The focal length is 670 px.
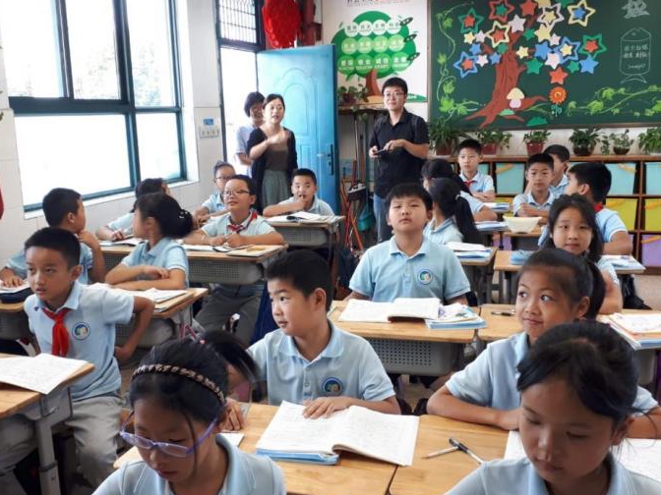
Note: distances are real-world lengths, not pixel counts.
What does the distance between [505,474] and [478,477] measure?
0.14 feet

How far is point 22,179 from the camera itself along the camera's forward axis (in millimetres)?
3980

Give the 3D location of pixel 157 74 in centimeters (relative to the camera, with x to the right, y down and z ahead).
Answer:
(-141, -141, 539)

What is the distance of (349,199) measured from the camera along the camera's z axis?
21.4 ft

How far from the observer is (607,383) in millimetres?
956

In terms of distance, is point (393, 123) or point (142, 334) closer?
point (142, 334)

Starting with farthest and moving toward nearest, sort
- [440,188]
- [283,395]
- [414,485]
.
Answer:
[440,188]
[283,395]
[414,485]

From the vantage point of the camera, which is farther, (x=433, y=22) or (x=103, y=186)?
(x=433, y=22)

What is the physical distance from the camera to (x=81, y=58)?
455cm

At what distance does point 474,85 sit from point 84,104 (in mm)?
3772

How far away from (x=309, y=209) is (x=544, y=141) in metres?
2.74

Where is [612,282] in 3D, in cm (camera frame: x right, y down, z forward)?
(109, 14, 263)

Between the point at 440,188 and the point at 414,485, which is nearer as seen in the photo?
the point at 414,485

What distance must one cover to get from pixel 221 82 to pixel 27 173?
7.71 ft

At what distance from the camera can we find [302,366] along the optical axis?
1902mm

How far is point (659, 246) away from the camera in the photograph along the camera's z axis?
6.13 metres

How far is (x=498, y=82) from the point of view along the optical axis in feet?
21.4

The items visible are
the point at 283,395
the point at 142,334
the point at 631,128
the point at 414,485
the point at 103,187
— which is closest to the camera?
the point at 414,485

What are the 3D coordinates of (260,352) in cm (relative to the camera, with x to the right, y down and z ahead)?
(-20, 30, 194)

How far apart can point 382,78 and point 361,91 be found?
25cm

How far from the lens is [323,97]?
20.9 ft

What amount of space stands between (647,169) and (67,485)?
5462mm

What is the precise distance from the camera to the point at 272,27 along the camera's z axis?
6418mm
